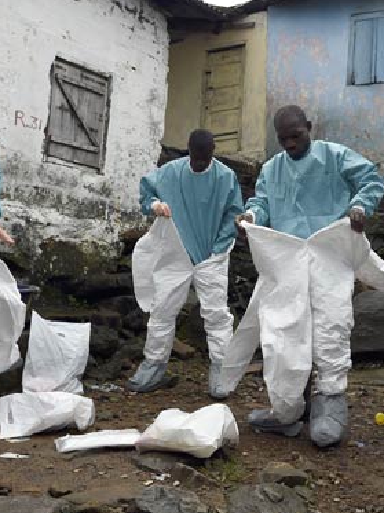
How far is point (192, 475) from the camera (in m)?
2.543
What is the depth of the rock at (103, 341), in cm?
537.5
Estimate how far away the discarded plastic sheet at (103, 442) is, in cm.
295.3
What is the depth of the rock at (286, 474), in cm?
258.8
